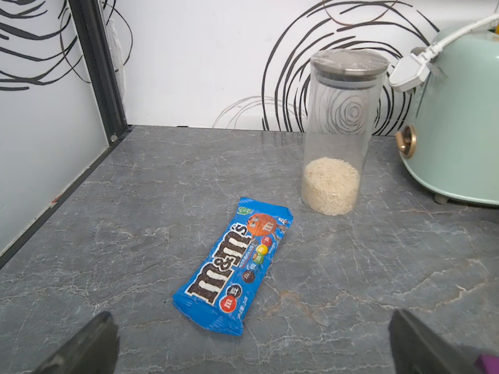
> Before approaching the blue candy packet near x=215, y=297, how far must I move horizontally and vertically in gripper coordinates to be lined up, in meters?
left 0.029, then down 0.113
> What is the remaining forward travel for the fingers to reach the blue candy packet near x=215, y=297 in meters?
0.094
